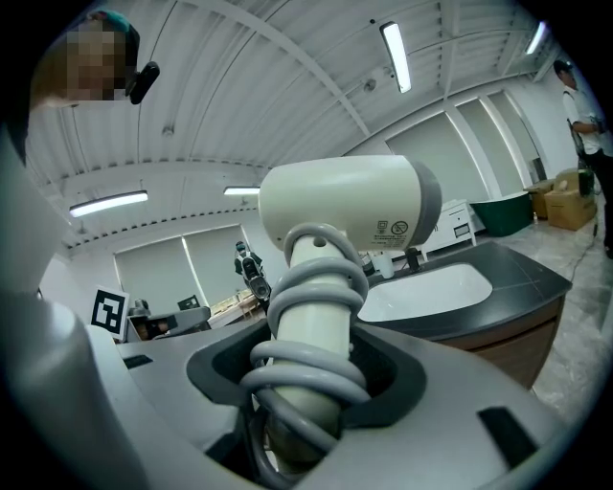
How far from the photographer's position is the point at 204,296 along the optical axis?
3.054m

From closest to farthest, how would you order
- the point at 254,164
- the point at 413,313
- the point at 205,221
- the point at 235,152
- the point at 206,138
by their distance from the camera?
the point at 413,313 < the point at 206,138 < the point at 235,152 < the point at 254,164 < the point at 205,221

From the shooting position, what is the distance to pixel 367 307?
1.760 ft

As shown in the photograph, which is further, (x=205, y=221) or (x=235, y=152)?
(x=205, y=221)

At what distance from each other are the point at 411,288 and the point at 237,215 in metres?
4.543

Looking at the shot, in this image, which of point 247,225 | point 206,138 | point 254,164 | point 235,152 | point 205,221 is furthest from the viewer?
point 247,225

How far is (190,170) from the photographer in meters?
1.597

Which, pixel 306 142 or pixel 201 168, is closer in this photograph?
pixel 201 168

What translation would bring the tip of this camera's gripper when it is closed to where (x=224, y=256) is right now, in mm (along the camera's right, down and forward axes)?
(-2258, 209, 3572)

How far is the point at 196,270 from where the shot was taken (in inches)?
121.21

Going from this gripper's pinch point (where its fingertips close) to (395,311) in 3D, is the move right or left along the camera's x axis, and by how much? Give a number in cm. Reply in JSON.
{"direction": "right", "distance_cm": 32.2}

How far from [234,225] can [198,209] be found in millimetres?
1190

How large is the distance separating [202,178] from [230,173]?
484 mm

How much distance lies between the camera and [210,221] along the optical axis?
11.403ft

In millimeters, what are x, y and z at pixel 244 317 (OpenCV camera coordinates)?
(-1497, 1692, 3148)

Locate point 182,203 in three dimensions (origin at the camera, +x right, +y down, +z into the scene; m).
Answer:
(-2.547, -0.909, 2.361)

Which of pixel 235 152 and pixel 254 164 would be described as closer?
pixel 235 152

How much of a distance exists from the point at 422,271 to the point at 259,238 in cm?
449.6

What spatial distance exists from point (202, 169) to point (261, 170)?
1.146 meters

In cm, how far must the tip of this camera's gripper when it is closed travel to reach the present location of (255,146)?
267.7

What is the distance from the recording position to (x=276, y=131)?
6.090 ft

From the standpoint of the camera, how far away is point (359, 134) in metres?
2.515

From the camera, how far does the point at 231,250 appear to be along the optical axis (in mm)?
3866

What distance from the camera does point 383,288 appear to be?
2.001 ft

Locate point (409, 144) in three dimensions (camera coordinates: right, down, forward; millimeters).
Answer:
(2094, -2112, 2196)

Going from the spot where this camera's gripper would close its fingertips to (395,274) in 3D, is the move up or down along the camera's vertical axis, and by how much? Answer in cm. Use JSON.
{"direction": "down", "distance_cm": 7.9}

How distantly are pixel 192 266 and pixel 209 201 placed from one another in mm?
1648
